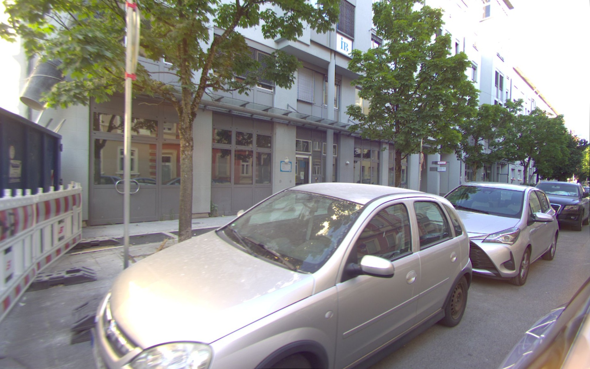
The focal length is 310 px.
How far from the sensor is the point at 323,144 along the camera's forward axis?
14026 millimetres

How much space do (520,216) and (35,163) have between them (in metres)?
8.02

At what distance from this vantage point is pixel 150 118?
352 inches

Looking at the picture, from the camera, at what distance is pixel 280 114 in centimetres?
1061

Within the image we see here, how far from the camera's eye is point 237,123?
35.9 feet

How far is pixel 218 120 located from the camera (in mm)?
10451

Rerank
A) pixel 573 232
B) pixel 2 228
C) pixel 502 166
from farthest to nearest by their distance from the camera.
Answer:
pixel 502 166
pixel 573 232
pixel 2 228

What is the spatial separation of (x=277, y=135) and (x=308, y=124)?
67.2 inches

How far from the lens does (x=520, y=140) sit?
22.9 metres

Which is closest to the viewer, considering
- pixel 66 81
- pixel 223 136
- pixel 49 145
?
pixel 66 81

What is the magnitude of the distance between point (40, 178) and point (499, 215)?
309 inches

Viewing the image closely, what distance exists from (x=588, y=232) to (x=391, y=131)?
678 centimetres

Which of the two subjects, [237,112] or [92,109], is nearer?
[92,109]

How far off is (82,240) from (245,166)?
20.3 ft

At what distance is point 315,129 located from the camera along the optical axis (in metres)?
13.6

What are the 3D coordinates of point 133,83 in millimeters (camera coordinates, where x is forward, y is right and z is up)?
(2897, -1492, 887)

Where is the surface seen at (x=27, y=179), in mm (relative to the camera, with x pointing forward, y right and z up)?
(4707, -4061, 29)

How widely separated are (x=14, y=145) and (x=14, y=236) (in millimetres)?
2085

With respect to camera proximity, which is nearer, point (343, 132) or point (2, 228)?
point (2, 228)

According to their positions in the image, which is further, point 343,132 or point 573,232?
point 343,132

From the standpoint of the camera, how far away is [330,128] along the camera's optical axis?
43.1 ft

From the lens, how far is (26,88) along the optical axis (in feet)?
20.6

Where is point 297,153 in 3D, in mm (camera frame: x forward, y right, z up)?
(12984, 271, 1115)
